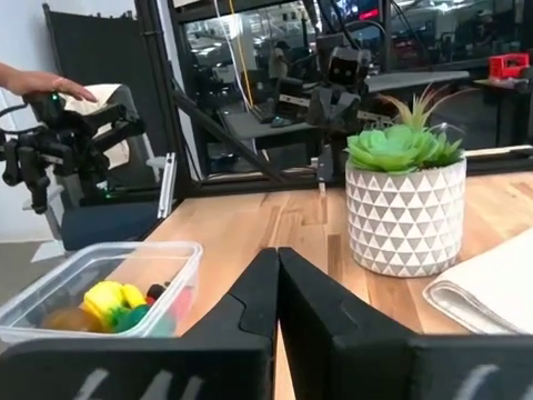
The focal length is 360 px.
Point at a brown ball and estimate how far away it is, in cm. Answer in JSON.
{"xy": [69, 318], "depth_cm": 37.0}
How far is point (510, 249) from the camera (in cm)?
39.2
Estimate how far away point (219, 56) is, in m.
3.45
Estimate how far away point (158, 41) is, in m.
0.73
